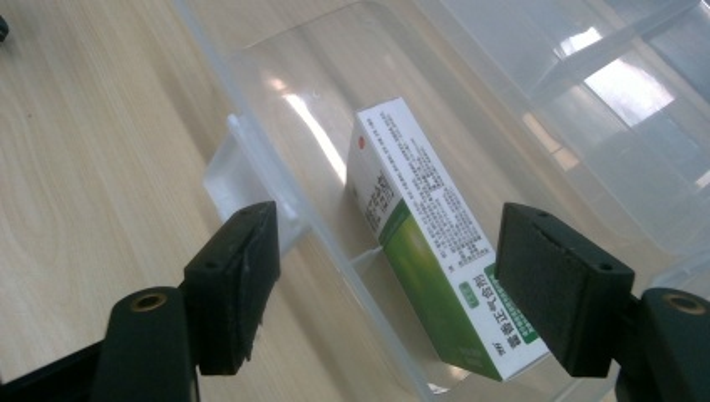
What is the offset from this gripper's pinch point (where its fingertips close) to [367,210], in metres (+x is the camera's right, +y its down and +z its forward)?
(0.000, 0.000, 0.136)

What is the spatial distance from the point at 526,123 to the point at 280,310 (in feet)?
0.843

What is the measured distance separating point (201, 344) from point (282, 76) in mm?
273

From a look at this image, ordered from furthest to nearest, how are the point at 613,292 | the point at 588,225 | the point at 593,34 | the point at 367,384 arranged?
1. the point at 593,34
2. the point at 588,225
3. the point at 367,384
4. the point at 613,292

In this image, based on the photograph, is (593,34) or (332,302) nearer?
(332,302)

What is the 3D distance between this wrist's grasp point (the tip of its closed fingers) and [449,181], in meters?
0.081

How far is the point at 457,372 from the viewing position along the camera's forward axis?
243 millimetres

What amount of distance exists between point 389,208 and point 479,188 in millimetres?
125

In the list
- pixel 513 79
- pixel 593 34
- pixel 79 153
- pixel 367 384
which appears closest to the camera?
pixel 367 384

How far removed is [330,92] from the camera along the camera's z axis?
307 mm

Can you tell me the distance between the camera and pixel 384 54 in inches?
12.84

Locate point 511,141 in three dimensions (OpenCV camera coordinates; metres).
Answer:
(0.134, -0.050, 0.310)

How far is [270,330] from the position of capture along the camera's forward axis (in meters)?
0.240

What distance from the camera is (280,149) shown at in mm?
284

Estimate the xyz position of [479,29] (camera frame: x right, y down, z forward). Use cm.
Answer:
(12.1, -16.5, 34.9)

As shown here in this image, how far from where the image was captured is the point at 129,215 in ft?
0.836

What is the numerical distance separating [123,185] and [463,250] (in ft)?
0.784

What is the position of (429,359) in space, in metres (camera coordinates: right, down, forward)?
(0.051, 0.107, 0.244)

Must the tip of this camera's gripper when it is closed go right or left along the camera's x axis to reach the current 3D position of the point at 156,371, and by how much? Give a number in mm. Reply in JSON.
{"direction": "left", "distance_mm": 36}

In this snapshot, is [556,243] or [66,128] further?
[66,128]

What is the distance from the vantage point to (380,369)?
0.240 metres

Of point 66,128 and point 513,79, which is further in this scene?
point 513,79

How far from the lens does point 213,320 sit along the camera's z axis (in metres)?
0.069

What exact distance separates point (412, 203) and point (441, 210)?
1.4 cm

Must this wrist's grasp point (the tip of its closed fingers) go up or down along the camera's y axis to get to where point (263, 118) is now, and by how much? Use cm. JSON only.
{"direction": "up", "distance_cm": 7.3}

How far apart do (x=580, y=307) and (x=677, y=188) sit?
0.339 m

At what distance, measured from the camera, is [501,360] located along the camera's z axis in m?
0.154
